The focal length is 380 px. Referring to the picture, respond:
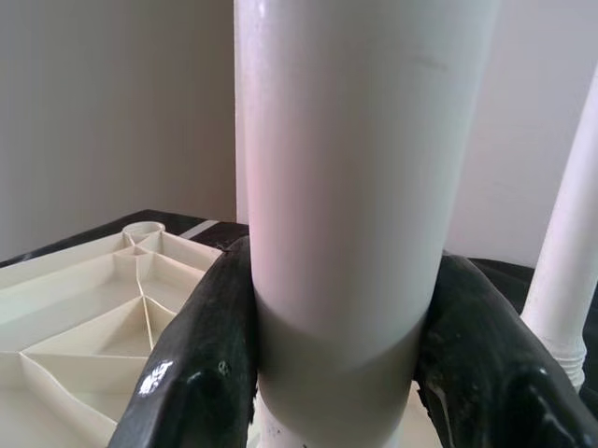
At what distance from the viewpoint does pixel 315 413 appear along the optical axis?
0.071m

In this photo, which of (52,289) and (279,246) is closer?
(279,246)

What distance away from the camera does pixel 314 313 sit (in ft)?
0.200

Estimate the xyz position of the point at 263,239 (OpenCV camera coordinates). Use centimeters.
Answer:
(-0.6, 0.3, 6.3)

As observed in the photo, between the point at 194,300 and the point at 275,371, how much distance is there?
0.069 feet

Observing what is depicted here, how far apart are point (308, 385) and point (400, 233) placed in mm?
33

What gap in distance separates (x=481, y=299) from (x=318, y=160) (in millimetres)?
37

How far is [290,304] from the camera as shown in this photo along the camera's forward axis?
0.063 metres

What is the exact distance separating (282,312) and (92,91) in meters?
0.934

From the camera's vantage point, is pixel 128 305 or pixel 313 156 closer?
pixel 313 156

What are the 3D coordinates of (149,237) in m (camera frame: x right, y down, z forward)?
(-0.191, 0.023, 0.481)

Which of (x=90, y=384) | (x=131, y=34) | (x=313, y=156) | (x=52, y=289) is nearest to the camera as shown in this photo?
(x=313, y=156)

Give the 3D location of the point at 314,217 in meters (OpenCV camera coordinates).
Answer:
(0.002, 0.000, 0.056)

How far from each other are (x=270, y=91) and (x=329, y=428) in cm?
6.2

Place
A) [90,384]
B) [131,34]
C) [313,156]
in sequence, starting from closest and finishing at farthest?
[313,156] < [90,384] < [131,34]

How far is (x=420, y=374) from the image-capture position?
0.234 ft

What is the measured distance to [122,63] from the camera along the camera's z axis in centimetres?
83.0

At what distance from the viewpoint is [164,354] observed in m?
0.058

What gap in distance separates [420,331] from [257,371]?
0.033 metres

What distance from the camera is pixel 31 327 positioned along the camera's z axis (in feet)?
1.062

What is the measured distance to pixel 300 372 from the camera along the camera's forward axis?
67mm

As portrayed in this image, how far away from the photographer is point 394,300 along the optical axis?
0.061 metres

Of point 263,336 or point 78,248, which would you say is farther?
point 78,248
